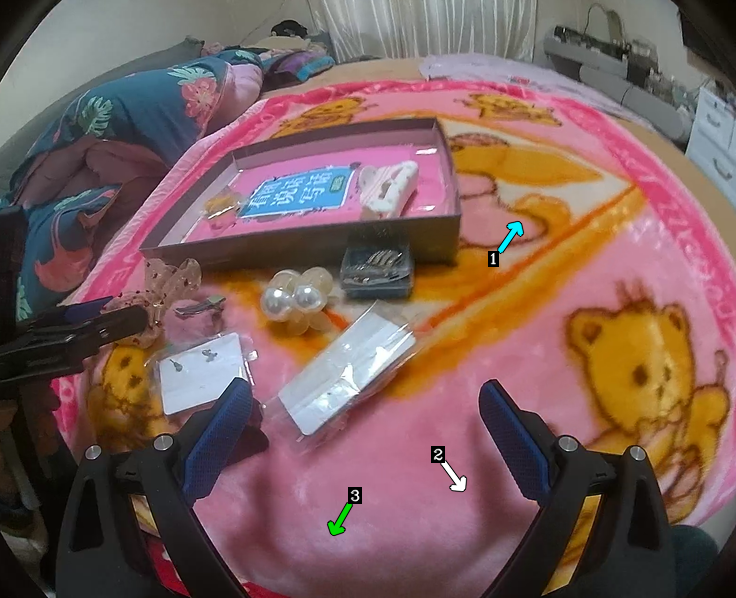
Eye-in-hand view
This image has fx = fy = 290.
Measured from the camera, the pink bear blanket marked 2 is 11 cm away.
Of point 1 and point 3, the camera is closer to point 3.
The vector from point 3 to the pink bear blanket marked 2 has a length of 7 cm.
